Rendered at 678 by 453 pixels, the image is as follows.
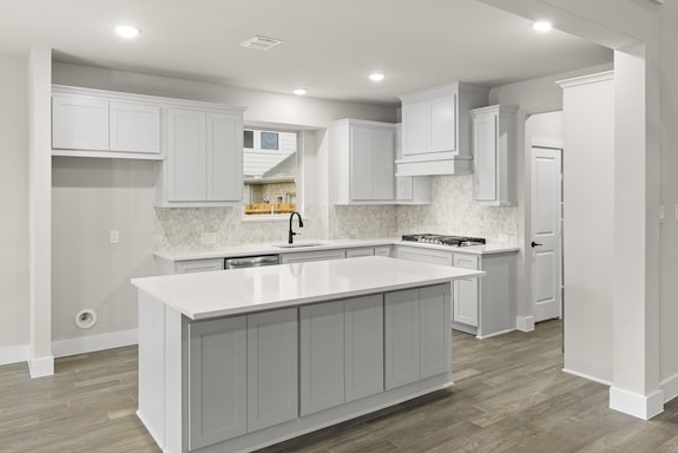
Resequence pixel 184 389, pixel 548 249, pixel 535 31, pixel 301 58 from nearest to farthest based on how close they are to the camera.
pixel 184 389
pixel 535 31
pixel 301 58
pixel 548 249

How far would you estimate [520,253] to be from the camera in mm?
5452

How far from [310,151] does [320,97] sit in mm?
691

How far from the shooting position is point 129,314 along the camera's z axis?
4971 millimetres

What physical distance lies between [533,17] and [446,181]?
363 cm

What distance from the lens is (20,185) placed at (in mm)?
4453

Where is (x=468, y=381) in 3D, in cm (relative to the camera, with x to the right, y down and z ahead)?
(98, 117, 391)

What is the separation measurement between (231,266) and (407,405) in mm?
2234

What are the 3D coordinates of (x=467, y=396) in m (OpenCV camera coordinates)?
(0.89, 1.18, 3.60)

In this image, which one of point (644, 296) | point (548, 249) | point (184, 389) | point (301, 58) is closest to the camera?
point (184, 389)

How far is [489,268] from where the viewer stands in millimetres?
5225

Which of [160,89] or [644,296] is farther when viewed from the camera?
[160,89]

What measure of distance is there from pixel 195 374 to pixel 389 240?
13.3 feet

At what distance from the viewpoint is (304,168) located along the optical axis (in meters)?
6.40

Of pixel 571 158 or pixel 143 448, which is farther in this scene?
pixel 571 158

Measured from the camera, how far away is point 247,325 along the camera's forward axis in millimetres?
2734

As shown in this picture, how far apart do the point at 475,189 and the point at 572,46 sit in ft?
5.89

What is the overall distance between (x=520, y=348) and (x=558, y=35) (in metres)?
2.72

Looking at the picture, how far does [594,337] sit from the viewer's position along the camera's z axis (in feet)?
12.9

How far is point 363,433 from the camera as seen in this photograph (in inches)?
119

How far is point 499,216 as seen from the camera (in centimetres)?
569

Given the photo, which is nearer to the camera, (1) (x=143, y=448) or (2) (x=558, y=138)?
(1) (x=143, y=448)

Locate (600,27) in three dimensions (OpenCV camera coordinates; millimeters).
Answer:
(1483, -1126, 2930)
